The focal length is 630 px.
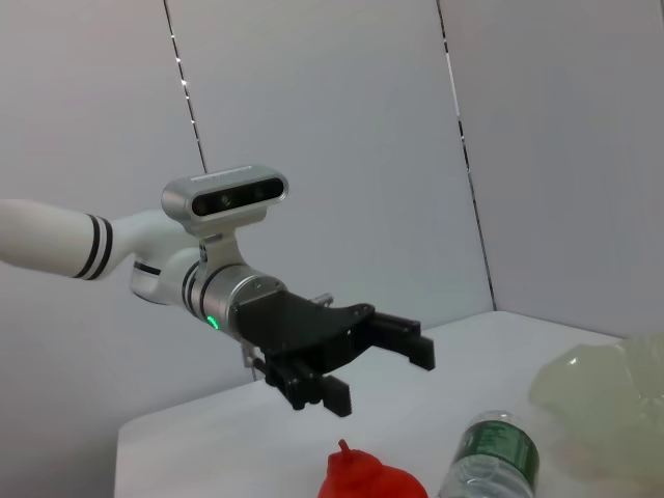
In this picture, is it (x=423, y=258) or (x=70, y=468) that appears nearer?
(x=70, y=468)

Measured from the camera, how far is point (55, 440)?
83.7 centimetres

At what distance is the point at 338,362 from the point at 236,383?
1.759 ft

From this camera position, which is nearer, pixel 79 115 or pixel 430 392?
pixel 430 392

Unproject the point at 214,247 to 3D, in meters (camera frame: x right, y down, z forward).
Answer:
(-0.097, -0.002, 0.490)

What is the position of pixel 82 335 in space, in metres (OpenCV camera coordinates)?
(-0.341, 0.113, 0.843)

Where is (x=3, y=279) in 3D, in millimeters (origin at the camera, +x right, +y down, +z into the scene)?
(-427, 37, 808)

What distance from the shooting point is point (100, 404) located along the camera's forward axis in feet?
2.803

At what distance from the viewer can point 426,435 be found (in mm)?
611

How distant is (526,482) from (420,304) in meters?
0.576

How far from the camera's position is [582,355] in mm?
581

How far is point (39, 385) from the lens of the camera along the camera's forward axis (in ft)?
2.718

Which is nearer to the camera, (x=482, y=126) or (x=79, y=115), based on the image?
(x=79, y=115)

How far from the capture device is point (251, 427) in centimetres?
72.6

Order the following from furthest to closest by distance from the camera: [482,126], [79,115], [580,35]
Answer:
[482,126], [79,115], [580,35]

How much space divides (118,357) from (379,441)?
41.9 cm

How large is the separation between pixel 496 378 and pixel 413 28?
0.530 metres

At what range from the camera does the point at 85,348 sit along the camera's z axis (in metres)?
0.845

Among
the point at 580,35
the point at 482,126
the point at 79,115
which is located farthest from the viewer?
the point at 482,126

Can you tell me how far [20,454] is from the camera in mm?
824

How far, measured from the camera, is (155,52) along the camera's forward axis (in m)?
0.844

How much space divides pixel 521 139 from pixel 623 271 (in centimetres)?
22.4

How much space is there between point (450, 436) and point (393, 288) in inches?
15.38
